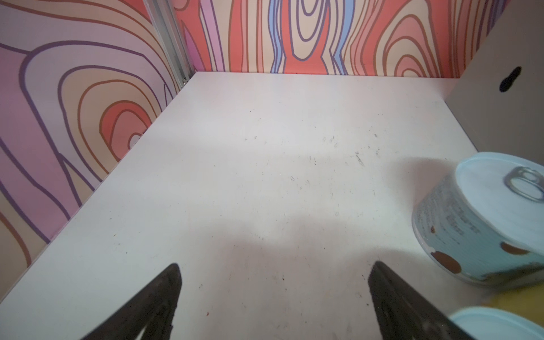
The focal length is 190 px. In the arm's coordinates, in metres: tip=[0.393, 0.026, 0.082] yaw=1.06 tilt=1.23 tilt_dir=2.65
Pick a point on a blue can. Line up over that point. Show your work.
Blue can: pixel (478, 218)
Where the gripper would land: (275, 307)
Offset right in the picture ≈ 0.132 m
Offset up in the picture ≈ 0.032 m
Picture right, in the arm's axes = (cos(yaw), sin(yaw)) = (cos(1.06), sin(1.06)) = (0.489, 0.872)
Picture up, in the arm's axes = (-sin(yaw), cos(yaw)) = (-0.872, 0.489)
Move = offset right * picture right + offset up * picture up = 0.132 * (0.489, 0.872) + 0.032 * (-0.872, 0.489) = (0.037, 0.131) m
Target = tip + move = (0.393, 0.026) + (0.037, 0.131) = (0.430, 0.157) m
Length of the move = sqrt(0.037^2 + 0.131^2) = 0.136 m
Lined up already (within 0.02 m)? 0.136 >= 0.02, so no
